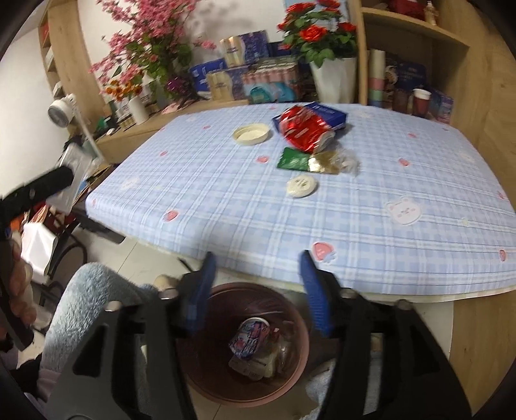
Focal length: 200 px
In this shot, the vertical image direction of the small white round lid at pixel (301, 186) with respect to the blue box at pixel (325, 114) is down.
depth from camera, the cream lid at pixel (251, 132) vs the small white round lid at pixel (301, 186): farther
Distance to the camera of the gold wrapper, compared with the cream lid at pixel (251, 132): closer.
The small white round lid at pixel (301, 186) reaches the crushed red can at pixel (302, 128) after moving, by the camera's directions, 21 mm right, 123 mm up and 63 mm forward.
